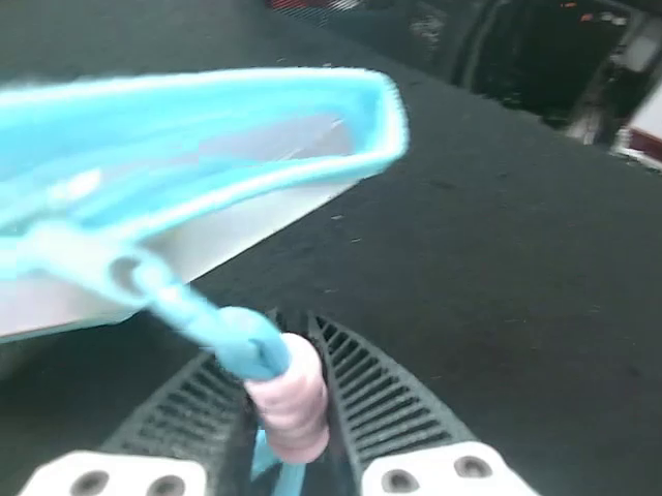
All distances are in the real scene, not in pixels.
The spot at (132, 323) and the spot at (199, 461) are 19.9 cm apart.
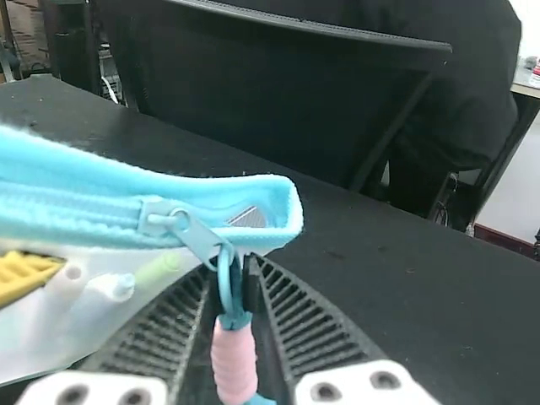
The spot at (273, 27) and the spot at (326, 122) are 12.8 cm apart.
